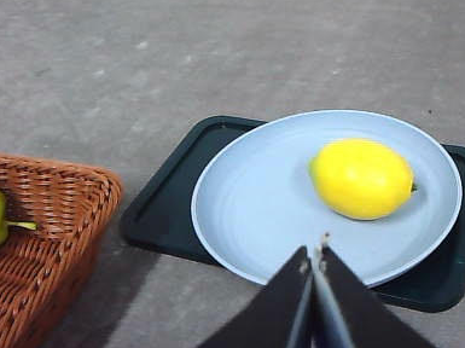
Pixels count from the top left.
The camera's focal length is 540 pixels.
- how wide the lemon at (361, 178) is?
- My estimate is 0.072 m.
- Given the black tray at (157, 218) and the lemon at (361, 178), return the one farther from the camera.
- The black tray is more distant.
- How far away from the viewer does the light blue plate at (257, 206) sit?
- Roughly 0.429 m.
